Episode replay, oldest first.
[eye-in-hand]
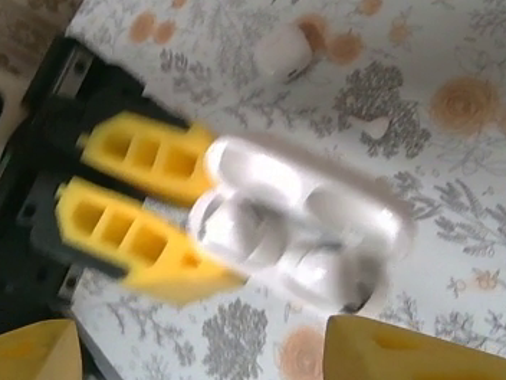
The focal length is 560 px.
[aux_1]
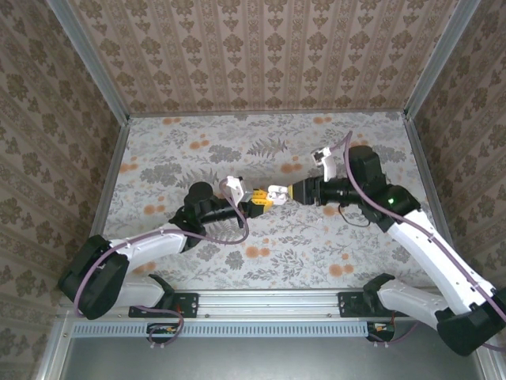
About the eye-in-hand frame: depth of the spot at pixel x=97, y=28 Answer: 647 mm.
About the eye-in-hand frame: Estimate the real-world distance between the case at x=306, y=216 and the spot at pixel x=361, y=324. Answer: 70 mm.
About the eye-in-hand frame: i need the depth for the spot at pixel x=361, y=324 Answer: 90 mm.
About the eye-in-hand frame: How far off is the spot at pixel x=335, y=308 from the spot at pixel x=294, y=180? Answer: 35 mm.
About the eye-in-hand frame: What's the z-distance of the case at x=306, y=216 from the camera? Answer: 159 mm.
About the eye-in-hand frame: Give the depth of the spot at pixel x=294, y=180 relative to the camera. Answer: 152 mm.
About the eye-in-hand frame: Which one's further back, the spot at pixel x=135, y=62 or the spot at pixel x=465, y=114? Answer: The spot at pixel x=135, y=62.
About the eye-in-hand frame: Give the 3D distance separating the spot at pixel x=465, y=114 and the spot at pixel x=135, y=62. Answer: 347 mm.
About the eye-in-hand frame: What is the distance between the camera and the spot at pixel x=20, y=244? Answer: 199 mm.
